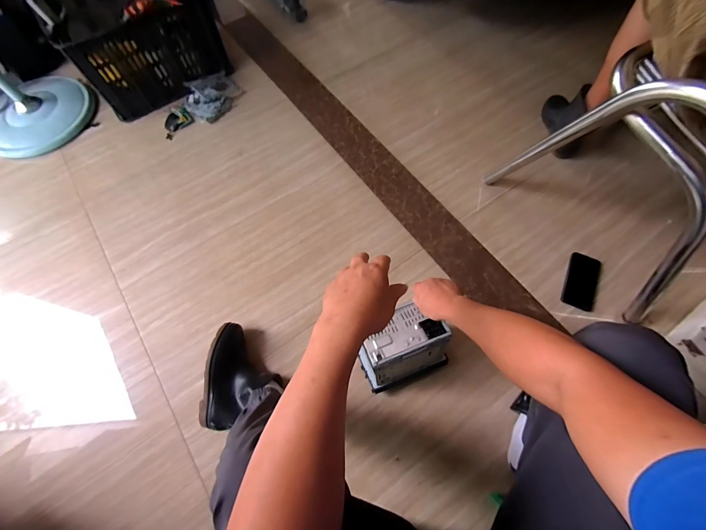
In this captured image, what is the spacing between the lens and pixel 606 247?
95.6 cm

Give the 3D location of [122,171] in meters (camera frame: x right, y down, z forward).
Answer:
(-0.861, -0.349, 1.159)

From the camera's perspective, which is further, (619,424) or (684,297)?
(684,297)

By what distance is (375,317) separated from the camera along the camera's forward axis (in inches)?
13.31

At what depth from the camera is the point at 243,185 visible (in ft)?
3.592

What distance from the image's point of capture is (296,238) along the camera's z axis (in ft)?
3.270

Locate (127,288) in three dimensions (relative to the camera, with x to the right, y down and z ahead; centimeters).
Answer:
(-68.2, 7.0, 93.9)

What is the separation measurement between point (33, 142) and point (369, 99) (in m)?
1.365

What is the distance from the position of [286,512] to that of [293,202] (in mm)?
907

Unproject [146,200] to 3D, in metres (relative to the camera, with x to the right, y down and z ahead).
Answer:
(-0.730, -0.228, 1.100)

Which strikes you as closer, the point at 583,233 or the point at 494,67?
the point at 583,233

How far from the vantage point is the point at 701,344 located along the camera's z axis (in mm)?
759

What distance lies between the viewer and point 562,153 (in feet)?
3.566

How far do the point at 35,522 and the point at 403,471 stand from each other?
0.807 meters

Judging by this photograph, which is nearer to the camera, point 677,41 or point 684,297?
point 677,41

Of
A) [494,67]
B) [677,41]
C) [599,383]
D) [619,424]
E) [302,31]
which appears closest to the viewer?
[619,424]

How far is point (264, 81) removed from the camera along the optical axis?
130.7 cm

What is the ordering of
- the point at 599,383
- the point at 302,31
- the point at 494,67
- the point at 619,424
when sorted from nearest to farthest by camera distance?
the point at 619,424 → the point at 599,383 → the point at 494,67 → the point at 302,31

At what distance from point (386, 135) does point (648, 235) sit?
0.925 metres

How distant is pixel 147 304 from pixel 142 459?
0.394 meters

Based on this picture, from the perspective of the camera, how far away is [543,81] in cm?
125.7

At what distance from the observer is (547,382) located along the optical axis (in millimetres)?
373

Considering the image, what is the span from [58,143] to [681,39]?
1.914 meters
